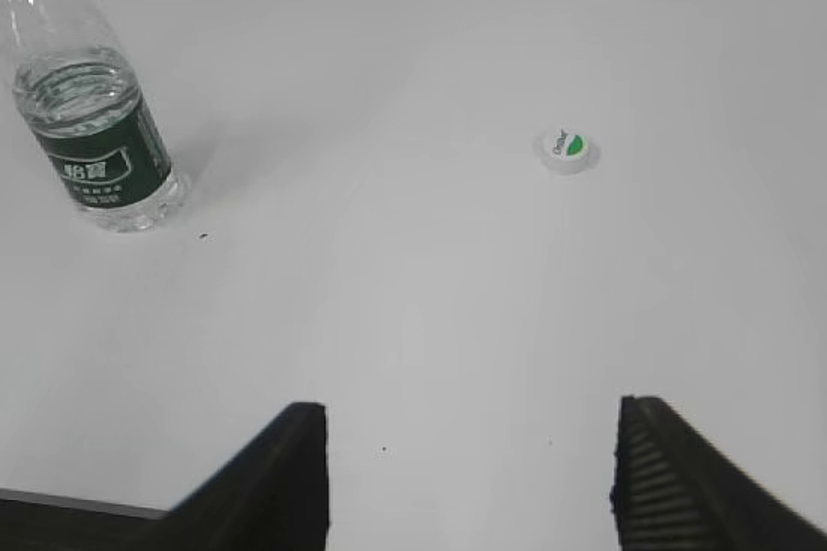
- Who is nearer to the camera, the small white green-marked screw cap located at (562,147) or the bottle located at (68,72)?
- The bottle
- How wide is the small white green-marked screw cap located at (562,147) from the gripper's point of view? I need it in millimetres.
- 34 millimetres
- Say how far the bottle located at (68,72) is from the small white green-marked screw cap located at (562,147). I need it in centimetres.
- 28.0 centimetres
